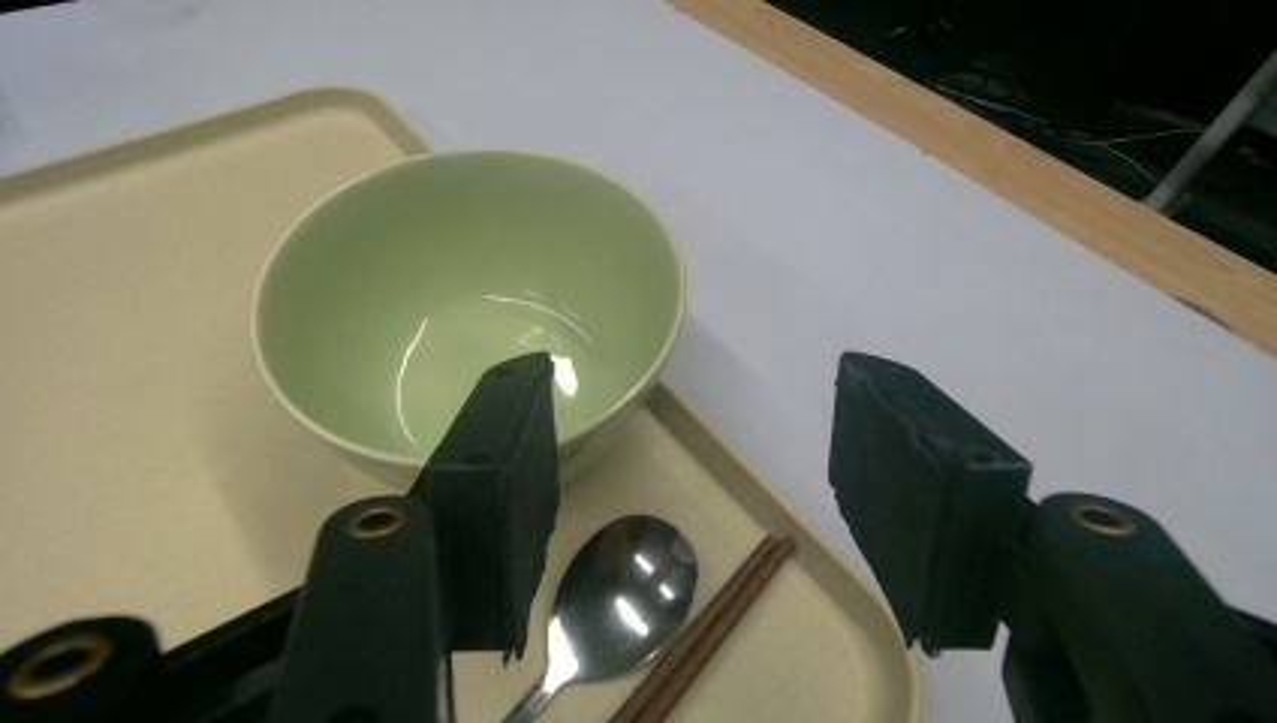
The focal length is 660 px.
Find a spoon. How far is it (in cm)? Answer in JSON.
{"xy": [621, 600], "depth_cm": 18.2}
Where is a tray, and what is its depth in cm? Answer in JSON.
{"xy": [170, 489], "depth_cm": 20.9}
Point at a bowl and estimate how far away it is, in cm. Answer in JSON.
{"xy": [480, 257], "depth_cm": 24.6}
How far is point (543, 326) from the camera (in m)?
0.25
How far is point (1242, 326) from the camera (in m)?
0.32
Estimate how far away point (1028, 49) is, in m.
1.58
